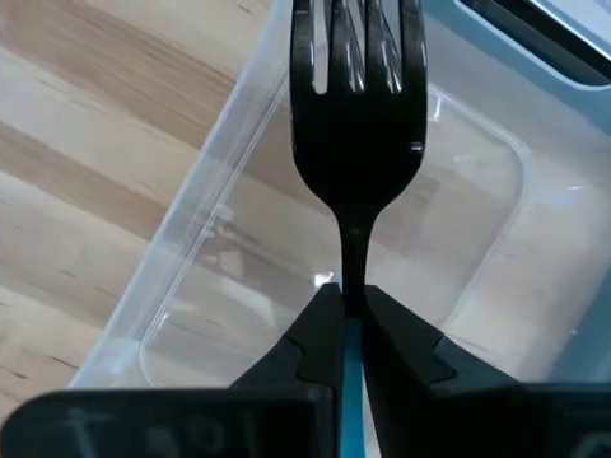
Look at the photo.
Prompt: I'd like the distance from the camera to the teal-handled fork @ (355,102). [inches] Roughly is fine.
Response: It's roughly 4 inches from the lens.

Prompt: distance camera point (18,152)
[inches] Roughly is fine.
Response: Roughly 7 inches.

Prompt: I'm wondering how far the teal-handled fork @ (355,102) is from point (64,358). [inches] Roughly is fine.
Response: approx 7 inches

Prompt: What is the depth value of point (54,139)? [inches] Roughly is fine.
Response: About 7 inches.

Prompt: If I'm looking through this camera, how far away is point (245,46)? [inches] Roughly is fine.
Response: Around 7 inches.

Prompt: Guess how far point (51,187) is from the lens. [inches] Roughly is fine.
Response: Its depth is about 7 inches.

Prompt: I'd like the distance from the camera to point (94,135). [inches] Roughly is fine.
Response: The camera is 7 inches from point (94,135).

